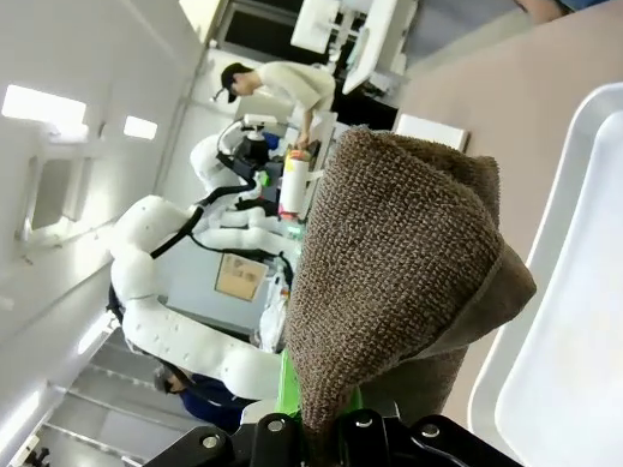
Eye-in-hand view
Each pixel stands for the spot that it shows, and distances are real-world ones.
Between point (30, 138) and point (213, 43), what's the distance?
around 3.70 meters

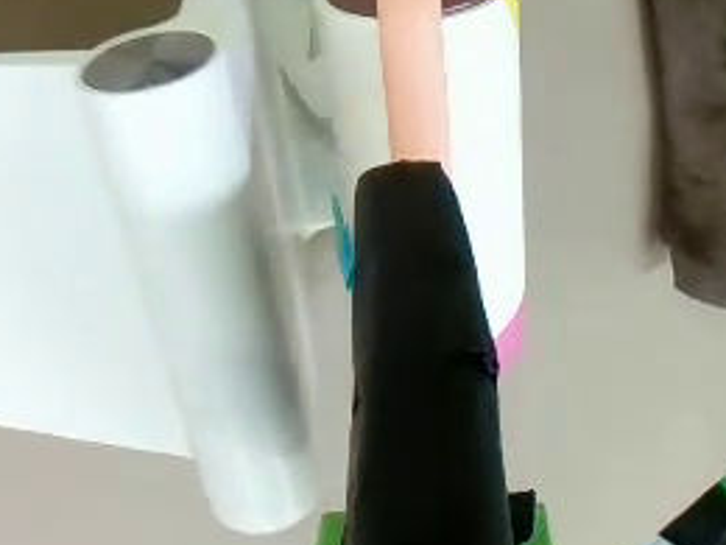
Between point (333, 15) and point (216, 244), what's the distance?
around 0.05 meters

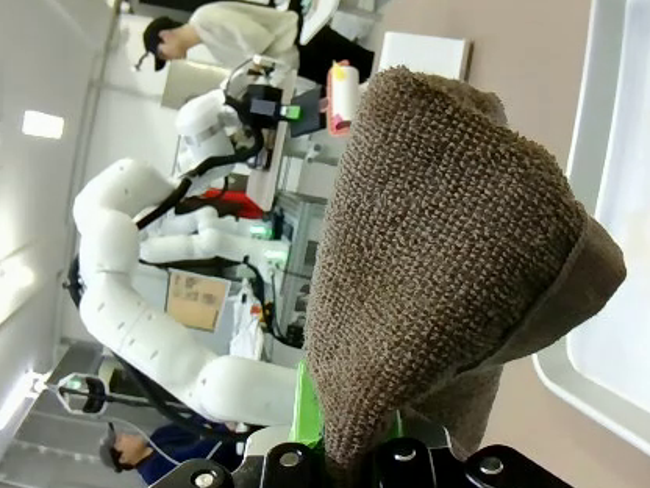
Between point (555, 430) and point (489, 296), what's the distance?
around 0.39 meters

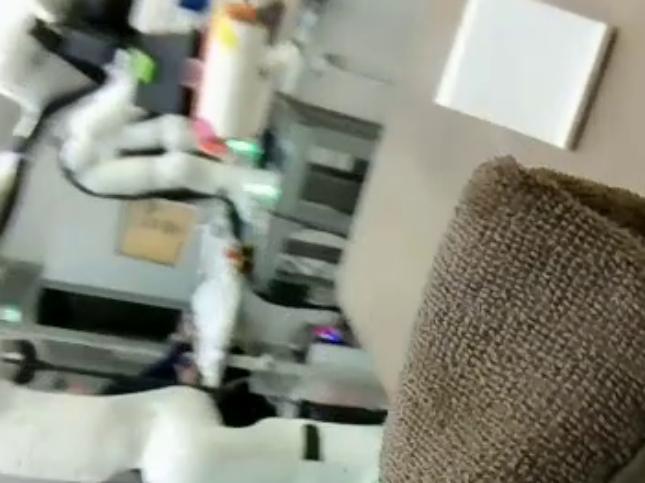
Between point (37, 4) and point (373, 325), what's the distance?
around 0.55 meters

